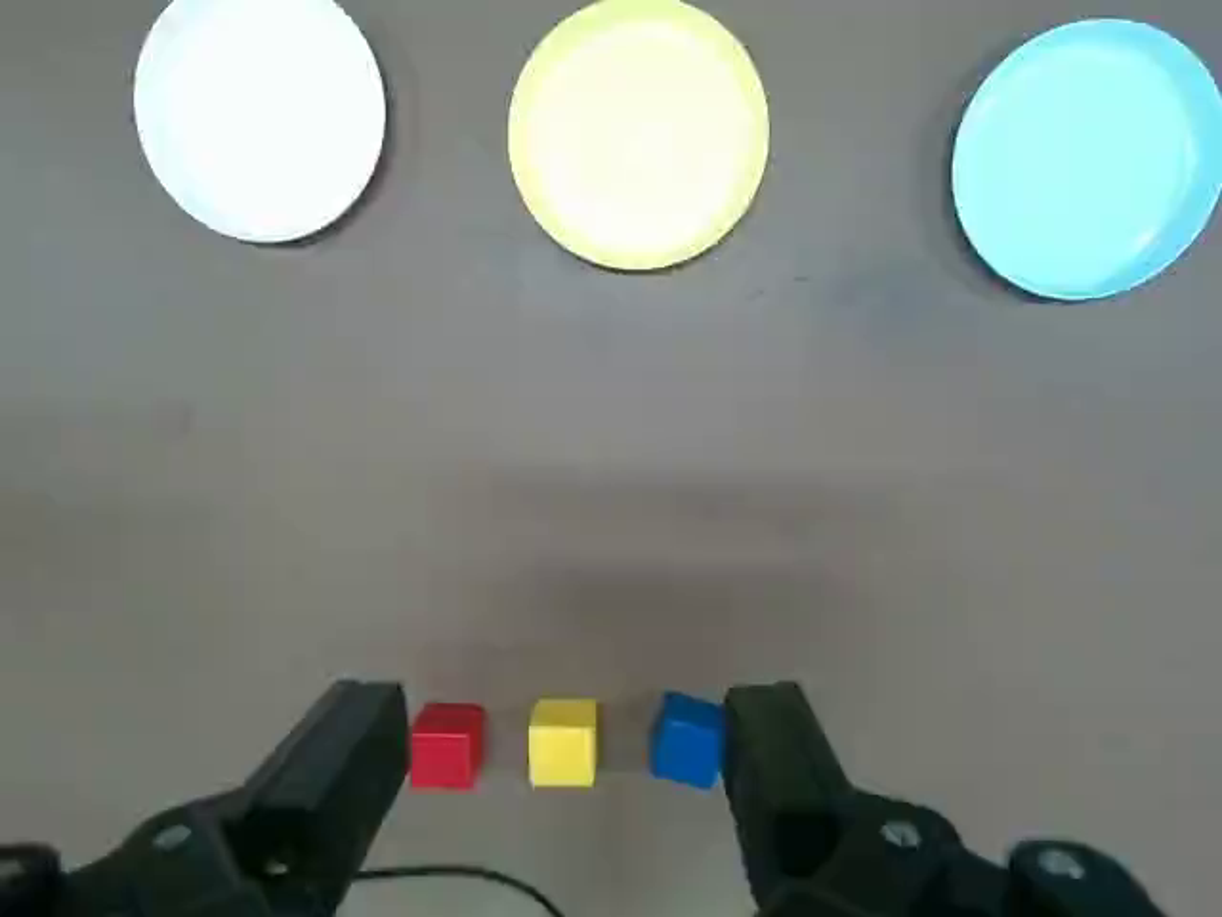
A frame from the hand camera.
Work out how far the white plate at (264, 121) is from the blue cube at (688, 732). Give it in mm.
553
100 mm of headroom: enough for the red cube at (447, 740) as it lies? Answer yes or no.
Yes.
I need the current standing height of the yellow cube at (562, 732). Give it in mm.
51
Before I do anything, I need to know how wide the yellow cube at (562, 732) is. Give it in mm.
51
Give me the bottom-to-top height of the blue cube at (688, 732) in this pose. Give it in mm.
50
